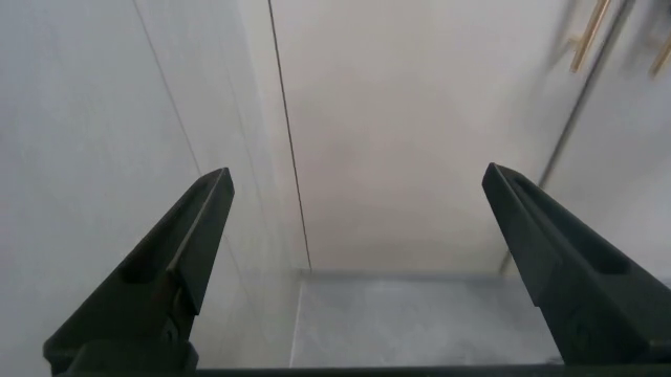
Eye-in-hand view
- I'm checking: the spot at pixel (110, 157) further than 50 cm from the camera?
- No.
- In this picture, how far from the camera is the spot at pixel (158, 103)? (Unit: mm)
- 227 mm.
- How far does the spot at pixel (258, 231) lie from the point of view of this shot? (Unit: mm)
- 464 mm.
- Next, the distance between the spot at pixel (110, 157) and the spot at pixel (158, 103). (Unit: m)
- 0.059 m.
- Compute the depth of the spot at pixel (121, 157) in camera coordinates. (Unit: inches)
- 7.6 in.
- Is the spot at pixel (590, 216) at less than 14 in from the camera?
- No.
